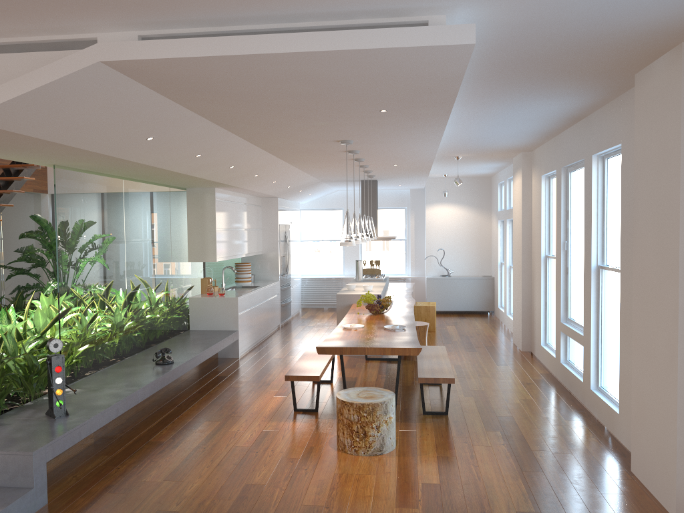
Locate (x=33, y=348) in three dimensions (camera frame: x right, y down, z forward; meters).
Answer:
(-2.71, 0.81, 5.21)

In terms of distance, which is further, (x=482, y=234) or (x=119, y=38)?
(x=482, y=234)

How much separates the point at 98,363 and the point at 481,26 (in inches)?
180

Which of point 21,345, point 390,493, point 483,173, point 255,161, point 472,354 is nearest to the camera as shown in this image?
point 390,493

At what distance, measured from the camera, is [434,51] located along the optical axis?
2.80 meters

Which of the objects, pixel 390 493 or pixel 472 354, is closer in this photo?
pixel 390 493

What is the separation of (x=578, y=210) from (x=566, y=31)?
129 inches

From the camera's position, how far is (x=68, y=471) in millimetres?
4208

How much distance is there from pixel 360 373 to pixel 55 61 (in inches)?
195

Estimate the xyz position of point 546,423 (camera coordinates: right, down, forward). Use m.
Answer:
(1.76, 1.44, 5.12)

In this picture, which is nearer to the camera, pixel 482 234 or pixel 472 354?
pixel 472 354

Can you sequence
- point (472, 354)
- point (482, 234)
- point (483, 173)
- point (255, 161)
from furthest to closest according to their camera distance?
point (482, 234)
point (483, 173)
point (472, 354)
point (255, 161)

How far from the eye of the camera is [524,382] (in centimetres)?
647

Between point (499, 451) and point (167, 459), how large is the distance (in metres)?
2.49

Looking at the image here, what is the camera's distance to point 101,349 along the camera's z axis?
5.69 m

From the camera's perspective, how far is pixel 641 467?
12.8 ft

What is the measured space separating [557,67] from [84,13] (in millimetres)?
2770

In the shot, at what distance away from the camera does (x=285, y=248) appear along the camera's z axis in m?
10.8

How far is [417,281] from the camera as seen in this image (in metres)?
12.6

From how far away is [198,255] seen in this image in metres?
7.89

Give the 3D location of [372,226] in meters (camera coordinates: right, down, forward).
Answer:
(0.47, -0.47, 9.18)

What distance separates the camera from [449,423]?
16.9ft

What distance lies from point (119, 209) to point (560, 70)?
4.38 m
